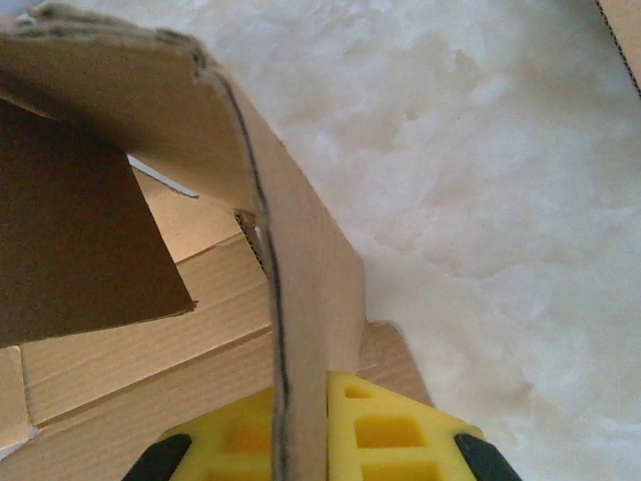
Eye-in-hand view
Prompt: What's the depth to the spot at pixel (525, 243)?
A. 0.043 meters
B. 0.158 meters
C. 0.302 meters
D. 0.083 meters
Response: B

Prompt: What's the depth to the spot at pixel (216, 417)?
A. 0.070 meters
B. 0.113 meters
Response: A

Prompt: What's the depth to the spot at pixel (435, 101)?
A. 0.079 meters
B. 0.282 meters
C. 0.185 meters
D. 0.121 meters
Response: C

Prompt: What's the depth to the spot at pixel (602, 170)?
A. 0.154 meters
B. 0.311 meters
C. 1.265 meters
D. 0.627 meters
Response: A

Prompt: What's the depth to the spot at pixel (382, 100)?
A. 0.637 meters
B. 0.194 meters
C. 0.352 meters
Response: B

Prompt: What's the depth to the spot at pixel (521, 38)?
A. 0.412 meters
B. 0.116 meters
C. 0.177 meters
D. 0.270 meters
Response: C

